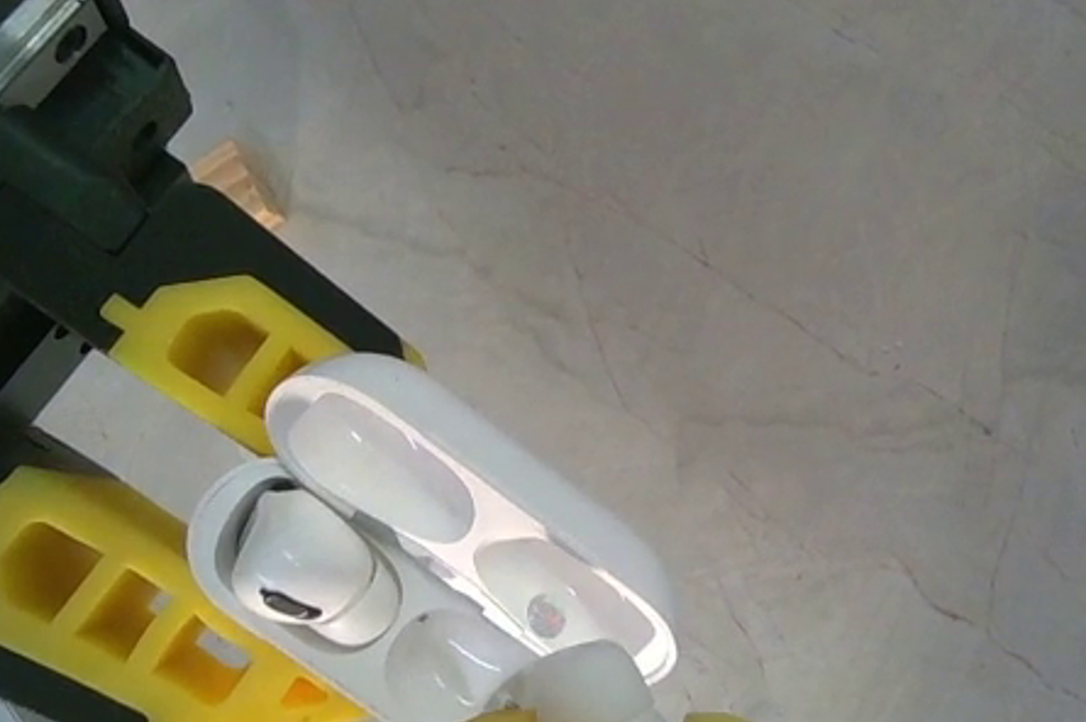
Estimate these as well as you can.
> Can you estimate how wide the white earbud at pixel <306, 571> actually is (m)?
around 0.014 metres
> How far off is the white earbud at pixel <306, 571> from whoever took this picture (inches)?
around 4.6 inches
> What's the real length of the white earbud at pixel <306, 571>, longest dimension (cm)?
around 2.2 centimetres
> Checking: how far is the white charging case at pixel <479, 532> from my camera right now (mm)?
around 120 millimetres
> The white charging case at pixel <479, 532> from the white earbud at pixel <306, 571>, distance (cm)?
around 2.1 centimetres
